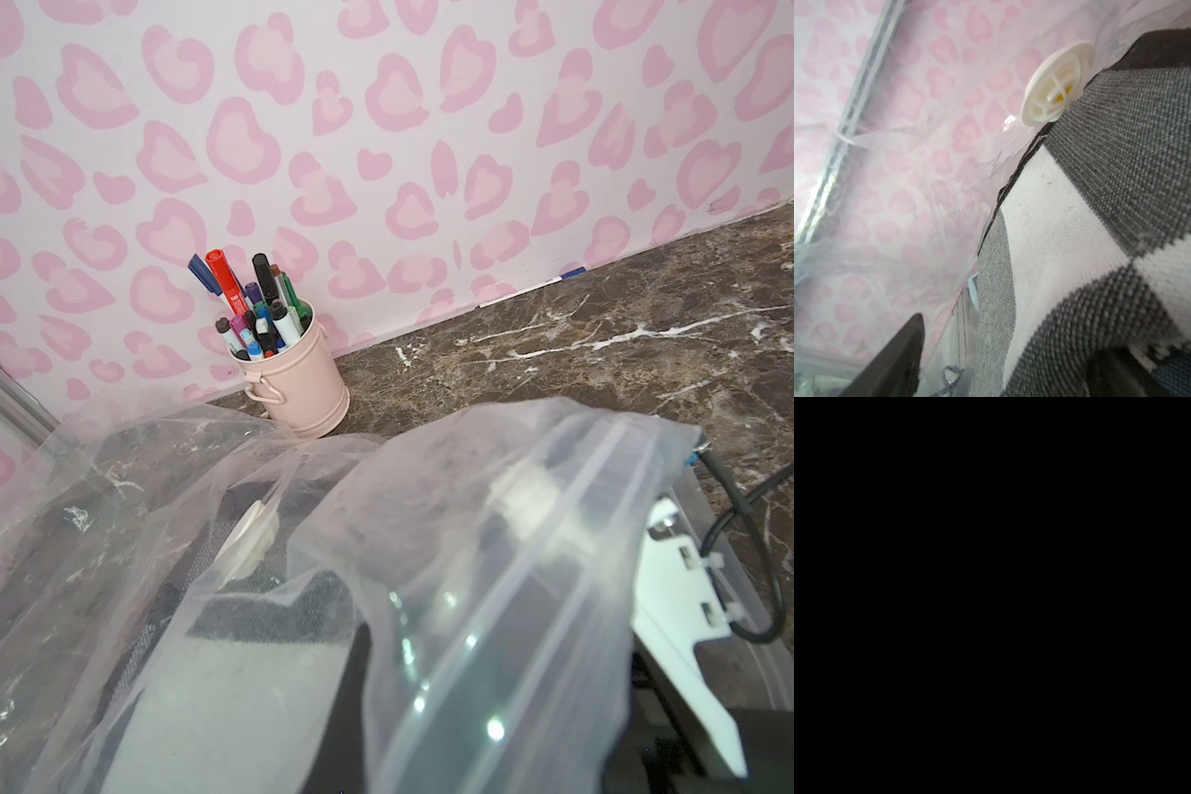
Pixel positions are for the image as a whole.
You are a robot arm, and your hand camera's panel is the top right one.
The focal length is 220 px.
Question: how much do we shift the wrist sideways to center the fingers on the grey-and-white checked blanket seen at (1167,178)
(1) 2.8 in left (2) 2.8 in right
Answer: (2) 2.8 in right

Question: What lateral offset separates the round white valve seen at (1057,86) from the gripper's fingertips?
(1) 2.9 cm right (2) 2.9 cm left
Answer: (1) 2.9 cm right

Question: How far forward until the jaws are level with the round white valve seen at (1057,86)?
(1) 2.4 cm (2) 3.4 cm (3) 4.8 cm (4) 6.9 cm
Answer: (4) 6.9 cm

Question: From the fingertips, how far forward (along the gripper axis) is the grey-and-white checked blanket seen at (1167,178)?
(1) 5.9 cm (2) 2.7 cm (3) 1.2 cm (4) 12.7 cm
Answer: (2) 2.7 cm

